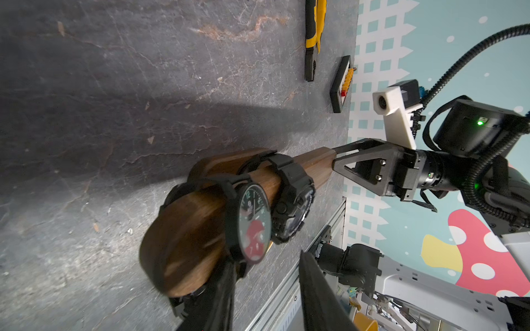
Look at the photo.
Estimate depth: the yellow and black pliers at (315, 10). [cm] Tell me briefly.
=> Looks like 31 cm.
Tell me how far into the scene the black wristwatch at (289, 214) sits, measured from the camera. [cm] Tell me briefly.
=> Approximately 14 cm.
